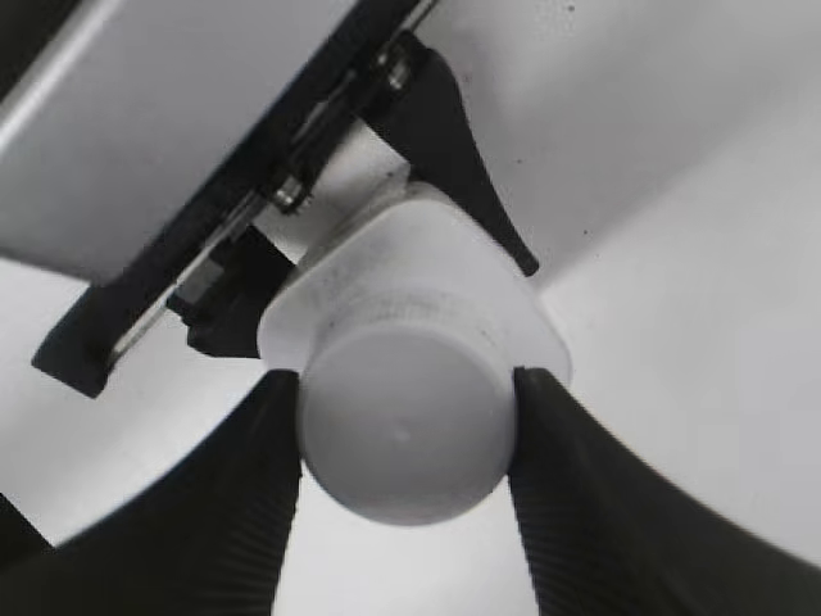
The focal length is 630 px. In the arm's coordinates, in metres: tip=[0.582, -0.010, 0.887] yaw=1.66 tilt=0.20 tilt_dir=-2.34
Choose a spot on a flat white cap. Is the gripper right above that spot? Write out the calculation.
Flat white cap: at (404, 438)
Spot straight below the gripper: (407, 417)
Error right in the picture ≈ 0.001 m
Error up in the picture ≈ 0.005 m (measured parallel to the ground, though from here the point appears below the landing spot)
Picture right, in the arm's axes = (cos(yaw), sin(yaw)) = (cos(1.66), sin(1.66)) = (-0.089, 0.996)
Picture up, in the arm's axes = (-sin(yaw), cos(yaw)) = (-0.996, -0.089)
Move = error right × picture right + error up × picture up = 0.001 × (-0.089, 0.996) + 0.005 × (-0.996, -0.089) = (-0.005, 0.001) m
Target = tip + move = (0.582, -0.010) + (-0.005, 0.001) = (0.577, -0.009) m
Distance to move = √((-0.005)² + 0.001²) = 0.005 m
Lined up (within 0.02 m)? 0.005 < 0.02, so yes
